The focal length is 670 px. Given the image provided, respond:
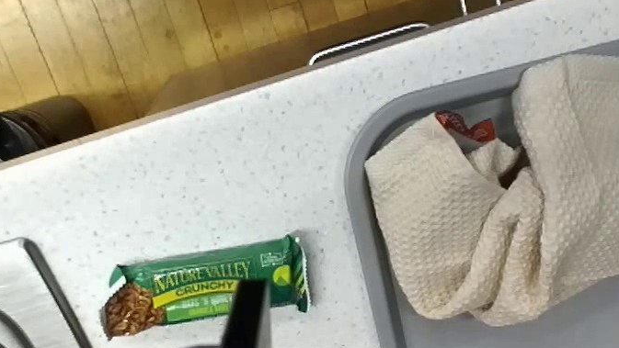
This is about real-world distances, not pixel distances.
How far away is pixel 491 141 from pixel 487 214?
1.82 inches

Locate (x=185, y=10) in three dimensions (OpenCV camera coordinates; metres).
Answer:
(-0.226, -0.298, 1.261)

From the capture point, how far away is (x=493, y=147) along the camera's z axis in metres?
0.393

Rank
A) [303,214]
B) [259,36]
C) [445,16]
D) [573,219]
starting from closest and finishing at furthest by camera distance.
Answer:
[573,219]
[303,214]
[445,16]
[259,36]

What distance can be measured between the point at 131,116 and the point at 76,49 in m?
0.151

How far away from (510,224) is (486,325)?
0.112 metres

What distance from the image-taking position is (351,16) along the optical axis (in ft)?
4.278

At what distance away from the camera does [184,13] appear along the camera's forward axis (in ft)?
4.139

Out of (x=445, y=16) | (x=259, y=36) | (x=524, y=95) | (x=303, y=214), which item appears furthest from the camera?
(x=259, y=36)

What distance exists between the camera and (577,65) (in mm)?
416

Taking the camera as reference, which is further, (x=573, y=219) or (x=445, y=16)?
(x=445, y=16)

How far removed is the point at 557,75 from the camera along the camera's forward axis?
1.343 feet

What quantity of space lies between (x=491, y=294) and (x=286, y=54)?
86.4 centimetres

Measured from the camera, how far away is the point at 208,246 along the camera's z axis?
442 millimetres

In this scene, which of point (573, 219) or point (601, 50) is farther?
point (601, 50)

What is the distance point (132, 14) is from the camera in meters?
1.249

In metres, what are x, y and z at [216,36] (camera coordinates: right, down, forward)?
(-0.172, -0.255, 1.279)

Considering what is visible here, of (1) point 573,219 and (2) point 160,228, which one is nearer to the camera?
(1) point 573,219

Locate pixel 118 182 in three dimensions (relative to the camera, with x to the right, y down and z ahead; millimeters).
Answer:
(-120, 6, 424)

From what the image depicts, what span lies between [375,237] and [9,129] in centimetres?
49.0

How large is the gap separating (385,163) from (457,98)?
0.063m

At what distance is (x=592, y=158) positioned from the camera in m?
0.400

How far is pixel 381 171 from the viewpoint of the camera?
415 mm
